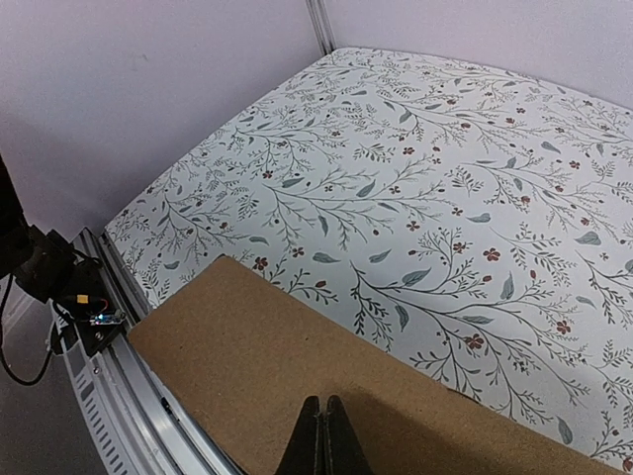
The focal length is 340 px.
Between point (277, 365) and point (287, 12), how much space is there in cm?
82.8

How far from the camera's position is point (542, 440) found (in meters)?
0.07

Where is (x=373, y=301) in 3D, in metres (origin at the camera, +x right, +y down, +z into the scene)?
(0.054, 0.064, 0.320)

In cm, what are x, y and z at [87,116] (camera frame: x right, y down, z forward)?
(-42.1, -21.7, 49.1)

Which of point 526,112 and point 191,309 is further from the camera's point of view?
point 526,112

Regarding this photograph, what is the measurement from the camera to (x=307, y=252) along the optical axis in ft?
1.25

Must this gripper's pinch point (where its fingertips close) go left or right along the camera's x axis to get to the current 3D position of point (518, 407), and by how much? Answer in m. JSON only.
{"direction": "right", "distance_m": 0.162}

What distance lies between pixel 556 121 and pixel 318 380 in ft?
1.73

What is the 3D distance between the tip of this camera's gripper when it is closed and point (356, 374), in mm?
16

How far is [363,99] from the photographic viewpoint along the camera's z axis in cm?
57.0

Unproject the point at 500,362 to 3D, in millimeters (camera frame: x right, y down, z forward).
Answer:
(156, 109, 244)

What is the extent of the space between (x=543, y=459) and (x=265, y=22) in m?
0.84

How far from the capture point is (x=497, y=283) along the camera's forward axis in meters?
0.29

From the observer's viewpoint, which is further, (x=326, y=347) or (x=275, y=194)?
(x=275, y=194)

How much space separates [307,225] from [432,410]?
0.33 meters

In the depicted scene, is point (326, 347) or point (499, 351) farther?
point (499, 351)

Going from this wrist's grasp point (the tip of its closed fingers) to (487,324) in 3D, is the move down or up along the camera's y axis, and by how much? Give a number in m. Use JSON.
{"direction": "down", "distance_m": 0.027}

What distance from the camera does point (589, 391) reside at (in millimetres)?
199

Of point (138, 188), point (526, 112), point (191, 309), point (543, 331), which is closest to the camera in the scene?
point (191, 309)

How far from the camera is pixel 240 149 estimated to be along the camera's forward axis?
1.855 ft

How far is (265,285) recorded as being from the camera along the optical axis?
0.13 meters

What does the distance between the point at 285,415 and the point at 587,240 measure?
35.7 centimetres

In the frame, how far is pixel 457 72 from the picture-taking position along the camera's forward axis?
56.2 cm

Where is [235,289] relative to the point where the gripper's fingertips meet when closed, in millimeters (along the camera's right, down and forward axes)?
(-35, -30, 42)

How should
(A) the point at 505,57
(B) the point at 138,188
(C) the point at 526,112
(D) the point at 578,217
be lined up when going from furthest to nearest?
(B) the point at 138,188 > (A) the point at 505,57 > (C) the point at 526,112 > (D) the point at 578,217

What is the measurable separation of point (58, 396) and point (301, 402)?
1.475 ft

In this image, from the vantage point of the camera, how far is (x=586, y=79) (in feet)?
1.38
